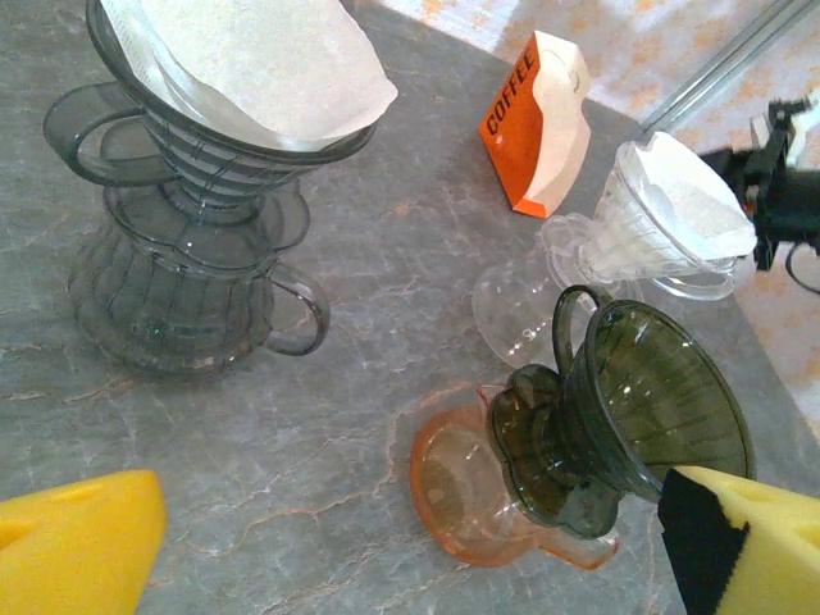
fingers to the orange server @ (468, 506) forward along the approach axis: 17.2 cm.
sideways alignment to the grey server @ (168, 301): 11.6 cm to the left.
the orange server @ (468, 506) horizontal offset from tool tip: 3.9 cm to the right.
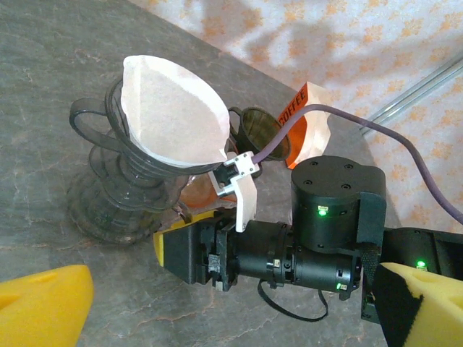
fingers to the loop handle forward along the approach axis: 14.1 cm.
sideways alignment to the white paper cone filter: 4.4 cm to the left.
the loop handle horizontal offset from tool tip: 10.9 cm to the left.
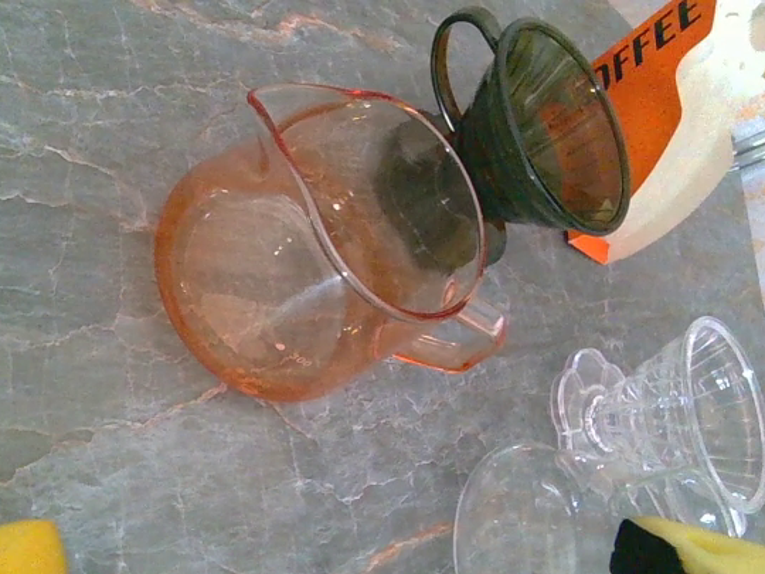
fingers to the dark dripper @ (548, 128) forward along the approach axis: 24.5 cm.
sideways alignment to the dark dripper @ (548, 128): 11.1 cm to the right.
